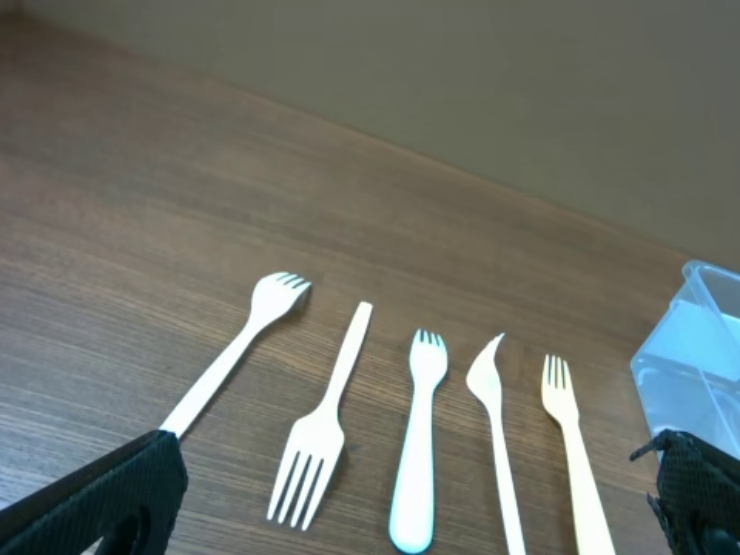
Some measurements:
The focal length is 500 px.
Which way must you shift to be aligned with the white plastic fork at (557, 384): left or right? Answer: Pretty sure it's right.
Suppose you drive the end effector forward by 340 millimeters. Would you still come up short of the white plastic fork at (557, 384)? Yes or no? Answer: no
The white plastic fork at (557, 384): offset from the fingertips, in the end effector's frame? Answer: Move 96 millimeters to the right, 155 millimeters down and 220 millimeters forward.
